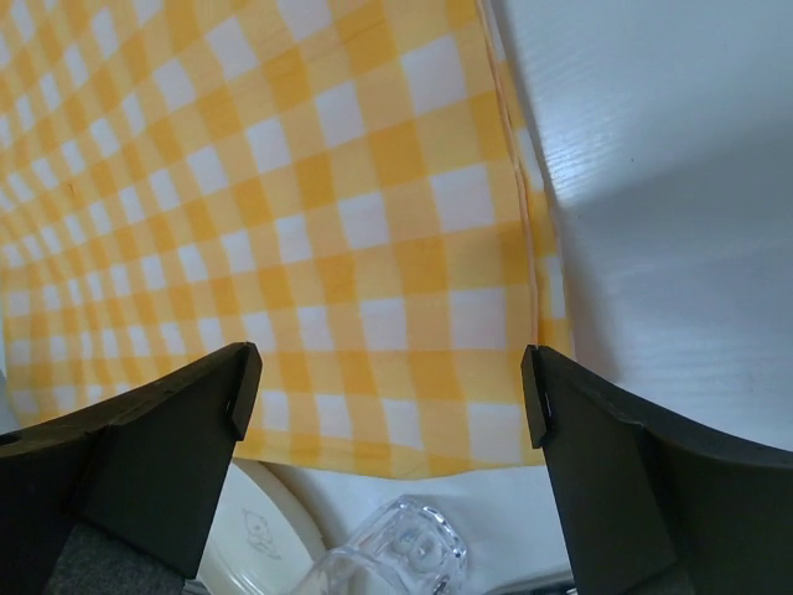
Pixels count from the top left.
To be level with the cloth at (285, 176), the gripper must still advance 13.0 cm.
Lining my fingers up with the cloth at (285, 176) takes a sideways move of 5.9 cm to the left.
